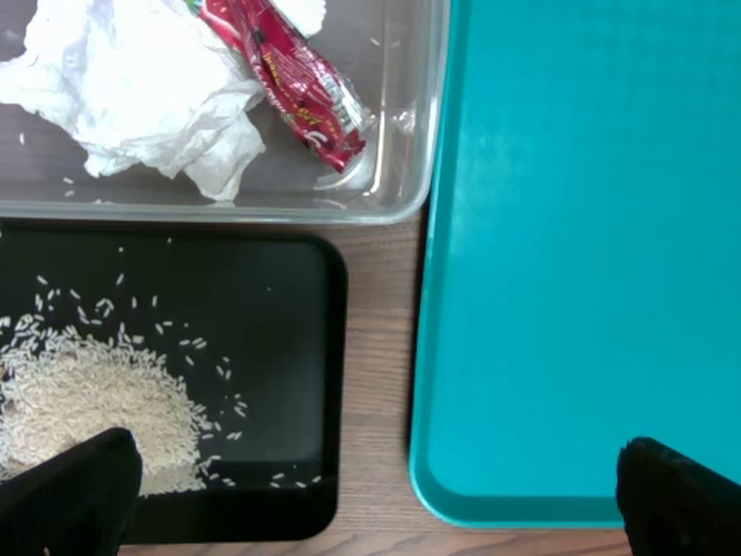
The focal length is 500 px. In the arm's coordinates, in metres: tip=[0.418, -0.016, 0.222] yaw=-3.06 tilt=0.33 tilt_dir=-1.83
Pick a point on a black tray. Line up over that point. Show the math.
Black tray: at (250, 284)
Where the gripper would land: (338, 282)
Offset right in the picture ≈ -0.054 m
Offset up in the picture ≈ -0.002 m
Picture right, in the arm's axes = (cos(yaw), sin(yaw)) = (cos(-3.06), sin(-3.06)) = (-0.997, -0.082)
Picture up, in the arm's axes = (-sin(yaw), cos(yaw)) = (0.082, -0.997)
Move = offset right * picture right + offset up * picture up = -0.054 * (-0.997, -0.082) + (-0.002) * (0.082, -0.997) = (0.054, 0.006) m
New position = tip + move = (0.418, -0.016) + (0.054, 0.006) = (0.472, -0.010) m
Distance to move = sqrt(0.054^2 + 0.006^2) = 0.054 m
Already lined up (within 0.02 m)? 0.054 >= 0.02, so no
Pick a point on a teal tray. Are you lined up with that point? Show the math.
Teal tray: at (652, 198)
Where the gripper would land: (338, 282)
Offset right in the picture ≈ 0.206 m
Offset up in the picture ≈ 0.056 m
Picture right, in the arm's axes = (cos(yaw), sin(yaw)) = (cos(-3.06), sin(-3.06)) = (-0.997, -0.082)
Picture up, in the arm's axes = (-sin(yaw), cos(yaw)) = (0.082, -0.997)
Move = offset right * picture right + offset up * picture up = 0.206 * (-0.997, -0.082) + 0.056 * (0.082, -0.997) = (-0.201, -0.073) m
New position = tip + move = (0.418, -0.016) + (-0.201, -0.073) = (0.217, -0.089) m
Distance to move = sqrt((-0.201)^2 + (-0.073)^2) = 0.214 m
Lined up (within 0.02 m)? 0.214 >= 0.02, so no
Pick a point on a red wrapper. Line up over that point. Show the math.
Red wrapper: at (312, 98)
Where the gripper would land: (338, 282)
Offset right in the picture ≈ -0.015 m
Offset up in the picture ≈ 0.105 m
Picture right, in the arm's axes = (cos(yaw), sin(yaw)) = (cos(-3.06), sin(-3.06)) = (-0.997, -0.082)
Picture up, in the arm's axes = (-sin(yaw), cos(yaw)) = (0.082, -0.997)
Move = offset right * picture right + offset up * picture up = -0.015 * (-0.997, -0.082) + 0.105 * (0.082, -0.997) = (0.024, -0.103) m
New position = tip + move = (0.418, -0.016) + (0.024, -0.103) = (0.442, -0.119) m
Distance to move = sqrt(0.024^2 + (-0.103)^2) = 0.106 m
Already lined up (within 0.02 m)? 0.106 >= 0.02, so no
